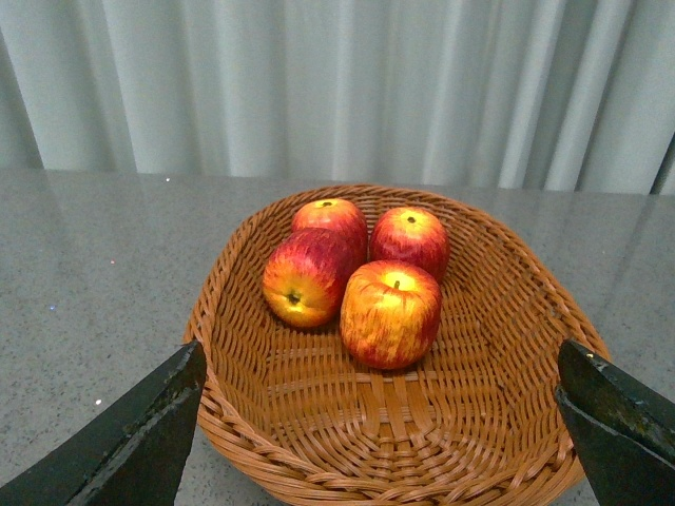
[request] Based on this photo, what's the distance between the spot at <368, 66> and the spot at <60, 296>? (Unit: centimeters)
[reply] 47.7 cm
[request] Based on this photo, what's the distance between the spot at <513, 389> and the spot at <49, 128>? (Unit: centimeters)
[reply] 72.6 cm
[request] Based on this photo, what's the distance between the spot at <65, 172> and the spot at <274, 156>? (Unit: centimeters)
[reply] 33.6 cm
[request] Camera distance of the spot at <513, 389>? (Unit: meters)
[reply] 0.269 m
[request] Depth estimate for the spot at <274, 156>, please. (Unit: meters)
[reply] 0.670 m
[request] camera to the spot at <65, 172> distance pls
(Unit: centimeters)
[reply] 66.8 cm
